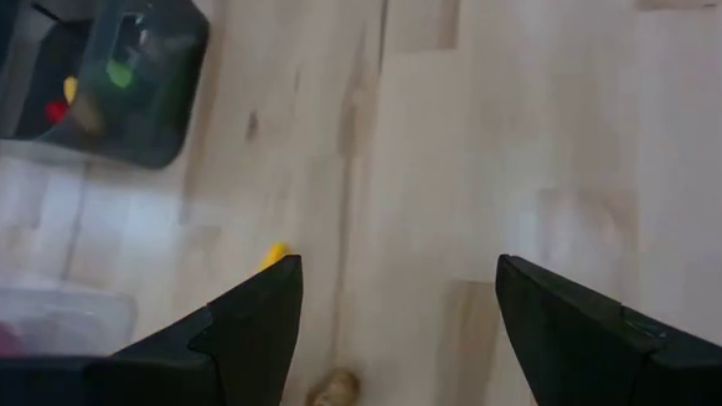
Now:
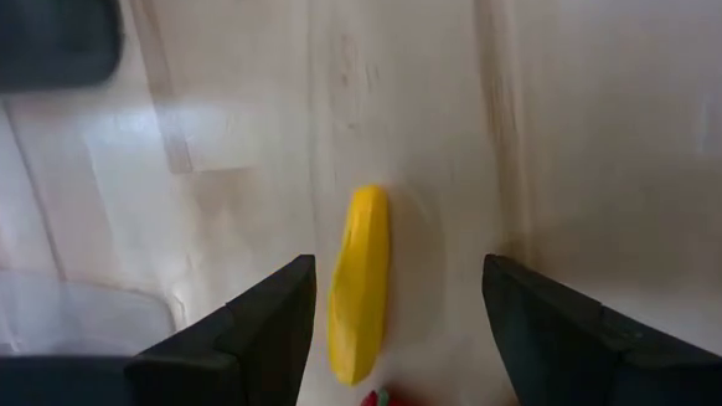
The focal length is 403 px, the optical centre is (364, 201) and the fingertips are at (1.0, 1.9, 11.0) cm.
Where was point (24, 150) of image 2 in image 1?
[83, 197]
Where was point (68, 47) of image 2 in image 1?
[148, 144]
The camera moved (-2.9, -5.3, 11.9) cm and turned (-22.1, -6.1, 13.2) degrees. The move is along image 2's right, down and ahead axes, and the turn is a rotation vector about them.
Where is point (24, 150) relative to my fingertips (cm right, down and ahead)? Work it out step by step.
Same point in image 1: (83, 197)
Lens distortion: small
With the camera's turn undone = (83, 197) rotated by (22.1, 6.1, -13.2) degrees = (120, 101)
Shift in x = 120 - 24 = 96 px
Pixels from centre = 120 - 364 = -244 px
Depth = (focal length * move right - pixels from centre * move ahead) / shift = (403 * (-2.9) - (-244) * 11.9) / 96 = (-1168.7 - (-2903.6)) / 96 = 1734.9 / 96 = 18.1 cm
Right of the camera ~ -15.5 cm
Down from the camera ~ -2.3 cm
From the fingertips = (right, down, depth) - fingertips = (-15.5, -2.3, 18.1) - (1.0, 1.9, 11.0) = (-16.5, -4.2, 7.1) cm
Would closing now pinch that exact spot? no
